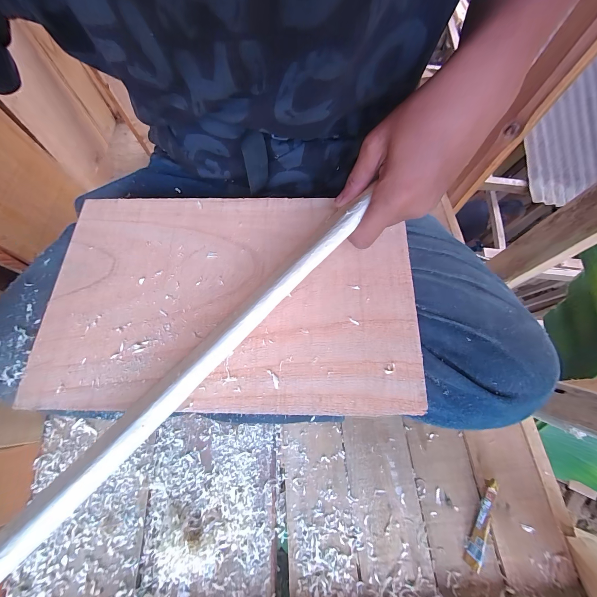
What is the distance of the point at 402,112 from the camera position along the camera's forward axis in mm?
191

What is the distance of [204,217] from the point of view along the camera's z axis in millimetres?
275

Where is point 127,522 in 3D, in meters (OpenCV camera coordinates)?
(-0.220, 0.287, 0.349)

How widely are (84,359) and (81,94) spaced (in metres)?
0.597

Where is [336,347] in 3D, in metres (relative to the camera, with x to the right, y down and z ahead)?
(0.032, 0.040, 0.224)

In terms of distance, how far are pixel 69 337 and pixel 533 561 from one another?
0.585 meters

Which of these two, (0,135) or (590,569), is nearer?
(590,569)

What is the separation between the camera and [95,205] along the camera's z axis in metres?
0.286

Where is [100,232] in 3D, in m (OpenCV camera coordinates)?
(-0.200, -0.066, 0.273)

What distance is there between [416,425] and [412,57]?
43.3 centimetres

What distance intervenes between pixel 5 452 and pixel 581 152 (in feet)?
9.152

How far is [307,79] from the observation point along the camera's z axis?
8.37 inches

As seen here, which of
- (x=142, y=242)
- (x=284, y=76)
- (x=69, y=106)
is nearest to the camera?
(x=284, y=76)

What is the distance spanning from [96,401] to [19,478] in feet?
0.901

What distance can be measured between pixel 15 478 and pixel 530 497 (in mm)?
670

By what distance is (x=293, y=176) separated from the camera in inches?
12.17

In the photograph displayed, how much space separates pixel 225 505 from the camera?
1.181 ft

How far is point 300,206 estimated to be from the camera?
27.6 centimetres

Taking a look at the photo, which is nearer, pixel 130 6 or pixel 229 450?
pixel 130 6

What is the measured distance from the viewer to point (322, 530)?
1.155 ft

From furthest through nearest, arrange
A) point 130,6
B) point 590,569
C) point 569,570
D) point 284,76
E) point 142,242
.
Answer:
point 569,570 → point 590,569 → point 142,242 → point 284,76 → point 130,6

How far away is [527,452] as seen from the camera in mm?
391
